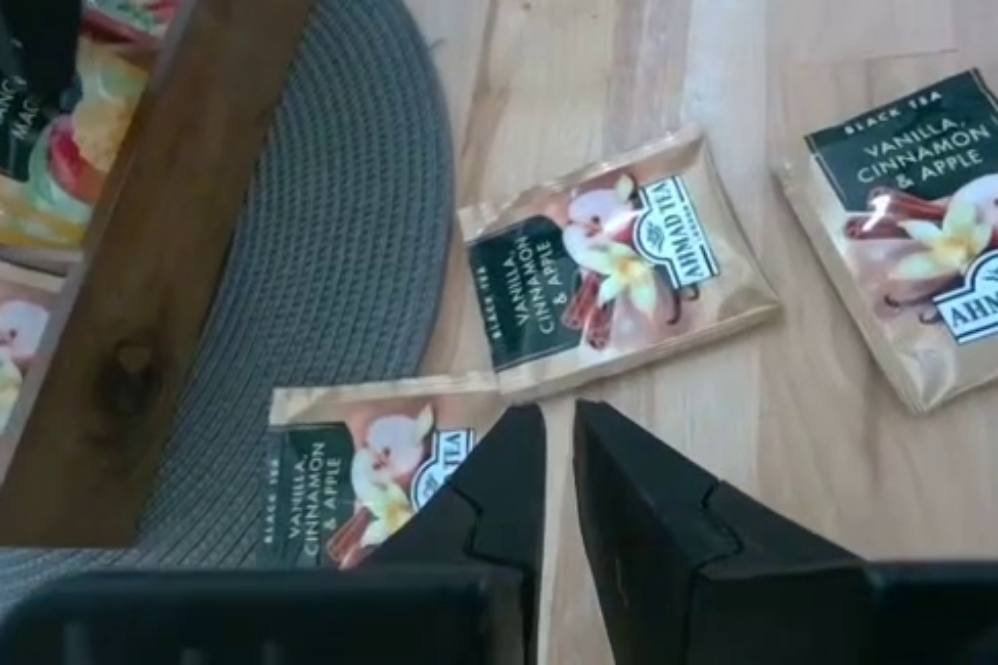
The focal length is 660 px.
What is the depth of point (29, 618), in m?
0.035
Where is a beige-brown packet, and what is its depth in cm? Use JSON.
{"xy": [968, 228], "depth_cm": 15.2}
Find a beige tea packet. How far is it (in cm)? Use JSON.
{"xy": [618, 279], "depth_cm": 17.8}
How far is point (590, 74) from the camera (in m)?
0.210
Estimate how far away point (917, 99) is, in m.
0.168
